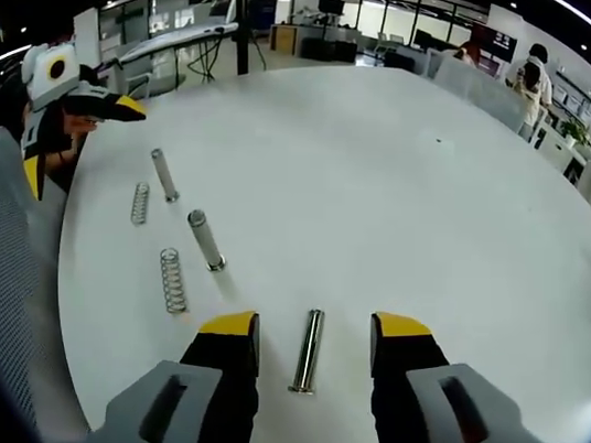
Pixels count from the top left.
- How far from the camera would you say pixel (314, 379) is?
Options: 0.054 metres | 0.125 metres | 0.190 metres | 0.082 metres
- 0.125 metres
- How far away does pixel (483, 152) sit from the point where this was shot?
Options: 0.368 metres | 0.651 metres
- 0.368 metres
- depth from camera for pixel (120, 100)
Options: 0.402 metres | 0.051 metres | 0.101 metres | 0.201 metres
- 0.201 metres
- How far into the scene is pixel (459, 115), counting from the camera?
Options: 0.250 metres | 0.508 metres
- 0.508 metres
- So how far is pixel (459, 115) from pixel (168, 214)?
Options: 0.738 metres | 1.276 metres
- 0.738 metres
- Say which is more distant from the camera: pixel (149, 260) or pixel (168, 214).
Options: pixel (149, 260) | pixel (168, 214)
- pixel (168, 214)
